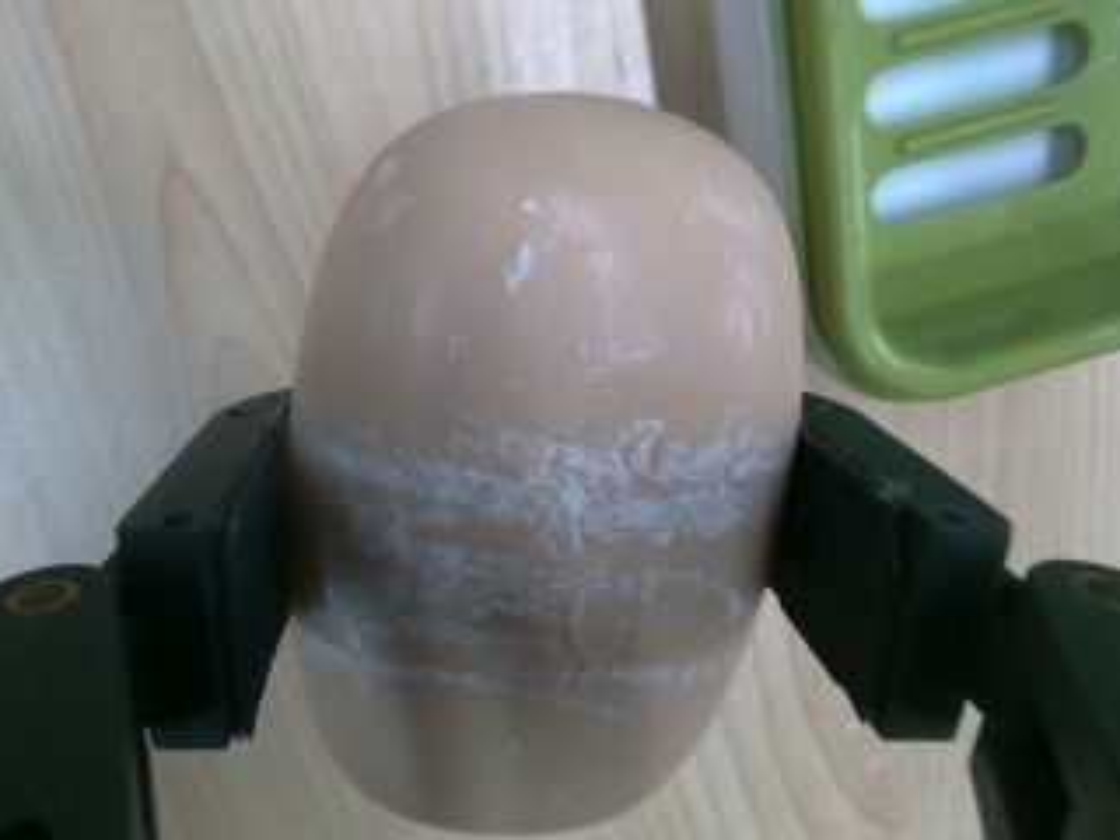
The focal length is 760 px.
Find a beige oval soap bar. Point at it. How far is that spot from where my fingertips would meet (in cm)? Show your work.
Where the fingertips would meet: at (545, 463), depth ≈ 11.2 cm
Beige oval soap bar: at (544, 411), depth ≈ 6.6 cm
Ahead = object depth - fingertip depth = 6.6 - 11.2 = -4.6 cm
Right of the fingertips ≈ -0.4 cm
Down from the fingertips ≈ -0.7 cm
Straight-line distance = √(ahead² + right² + down²) = √((-4.6)² + (-0.4)² + (-0.7)²) = 4.7 cm
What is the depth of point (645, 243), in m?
0.07
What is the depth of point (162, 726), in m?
0.07
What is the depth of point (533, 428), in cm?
6.7
